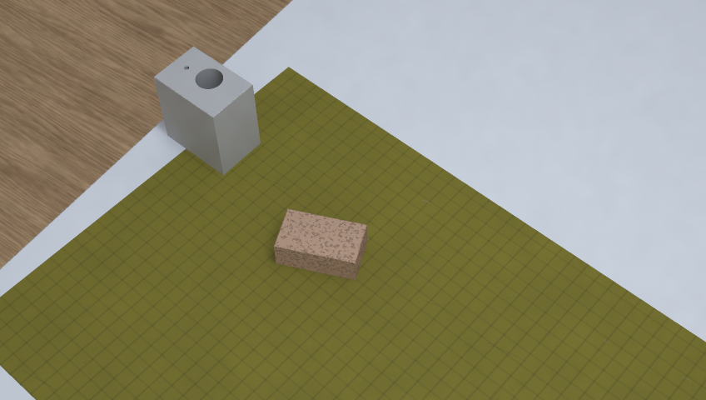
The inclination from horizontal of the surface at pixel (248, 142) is 90 deg.
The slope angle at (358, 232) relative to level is 1 deg.
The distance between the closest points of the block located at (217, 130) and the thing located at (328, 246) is 7.9 cm.
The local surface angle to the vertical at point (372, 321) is 90 deg.
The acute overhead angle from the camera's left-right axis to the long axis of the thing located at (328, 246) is 14 deg.
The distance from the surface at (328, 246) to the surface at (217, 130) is 13.2 cm.
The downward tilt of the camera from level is 53 deg.
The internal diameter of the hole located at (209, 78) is 2.3 cm.
